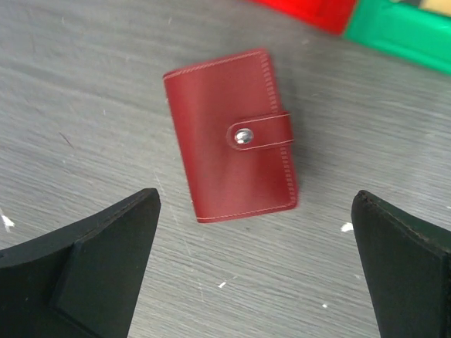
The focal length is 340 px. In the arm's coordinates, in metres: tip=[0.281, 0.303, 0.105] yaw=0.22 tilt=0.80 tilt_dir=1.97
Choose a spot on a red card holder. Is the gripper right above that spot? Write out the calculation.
Red card holder: at (230, 116)
Where the gripper would land: (271, 176)
Error right in the image ≈ -0.026 m
Error up in the image ≈ 0.038 m
Image right, in the arm's axes = (cos(yaw), sin(yaw)) = (cos(0.22), sin(0.22)) = (0.976, 0.218)
Image up, in the arm's axes = (-sin(yaw), cos(yaw)) = (-0.218, 0.976)
Move = error right × image right + error up × image up = -0.026 × (0.976, 0.218) + 0.038 × (-0.218, 0.976) = (-0.034, 0.031) m
Goal = tip + move = (0.281, 0.303) + (-0.034, 0.031) = (0.247, 0.334) m
Length of the move = √((-0.034)² + 0.031²) = 0.046 m
Lined up (within 0.02 m)? 0.046 ≥ 0.02, so no
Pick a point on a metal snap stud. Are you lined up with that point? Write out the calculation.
Metal snap stud: at (243, 135)
Where the gripper would land: (271, 176)
Error right in the image ≈ -0.018 m
Error up in the image ≈ 0.026 m
Image right, in the arm's axes = (cos(yaw), sin(yaw)) = (cos(0.22), sin(0.22)) = (0.976, 0.218)
Image up, in the arm's axes = (-sin(yaw), cos(yaw)) = (-0.218, 0.976)
Move = error right × image right + error up × image up = -0.018 × (0.976, 0.218) + 0.026 × (-0.218, 0.976) = (-0.023, 0.021) m
Goal = tip + move = (0.281, 0.303) + (-0.023, 0.021) = (0.258, 0.324) m
Length of the move = √((-0.023)² + 0.021²) = 0.031 m
Lined up (within 0.02 m)? 0.031 ≥ 0.02, so no
